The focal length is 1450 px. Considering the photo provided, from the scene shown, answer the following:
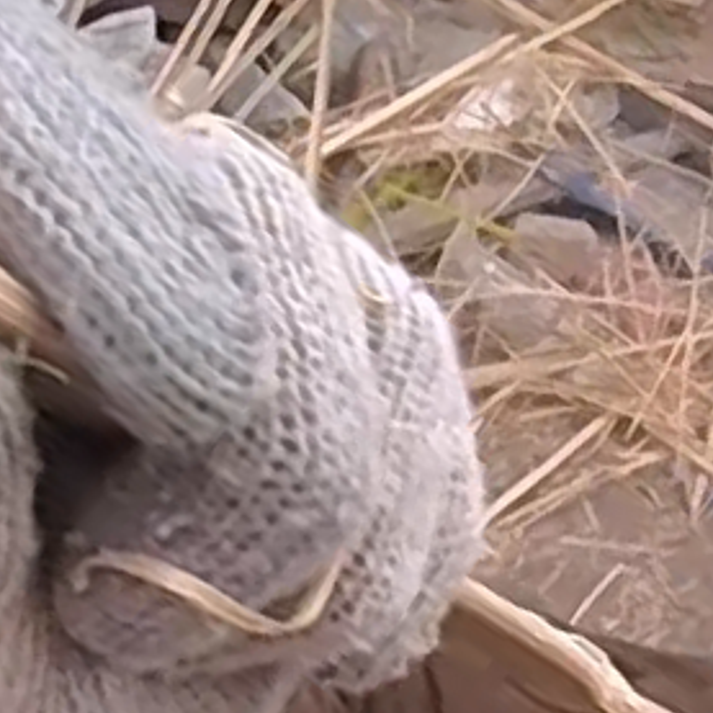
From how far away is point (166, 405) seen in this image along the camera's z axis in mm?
132

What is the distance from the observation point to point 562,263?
1.128 m

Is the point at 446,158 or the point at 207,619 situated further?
the point at 446,158

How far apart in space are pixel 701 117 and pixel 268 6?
1.217ft

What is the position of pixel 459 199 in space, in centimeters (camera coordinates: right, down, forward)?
(8.0, -12.2, 111.5)

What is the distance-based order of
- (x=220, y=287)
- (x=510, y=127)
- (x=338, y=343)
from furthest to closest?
(x=510, y=127) > (x=338, y=343) > (x=220, y=287)

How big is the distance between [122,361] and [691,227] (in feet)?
3.294

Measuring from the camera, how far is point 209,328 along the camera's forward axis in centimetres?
13.1

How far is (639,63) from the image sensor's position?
127.5 centimetres

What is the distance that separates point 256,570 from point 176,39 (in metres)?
1.040

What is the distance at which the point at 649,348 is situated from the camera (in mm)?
1036

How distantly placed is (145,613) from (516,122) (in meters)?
1.051

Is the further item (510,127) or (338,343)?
(510,127)

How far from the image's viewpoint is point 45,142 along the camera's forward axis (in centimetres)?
13.1

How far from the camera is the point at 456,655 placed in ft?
2.185

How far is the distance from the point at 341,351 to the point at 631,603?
2.789 ft

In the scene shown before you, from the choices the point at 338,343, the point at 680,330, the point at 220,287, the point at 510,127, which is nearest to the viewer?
the point at 220,287

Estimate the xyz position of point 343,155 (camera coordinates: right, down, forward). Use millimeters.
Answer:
(-10, -156, 1120)

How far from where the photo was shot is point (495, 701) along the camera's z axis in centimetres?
67.2

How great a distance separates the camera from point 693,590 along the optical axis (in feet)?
3.176

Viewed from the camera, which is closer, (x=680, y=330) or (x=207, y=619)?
(x=207, y=619)

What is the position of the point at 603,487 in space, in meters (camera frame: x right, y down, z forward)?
(0.172, 0.091, 1.013)
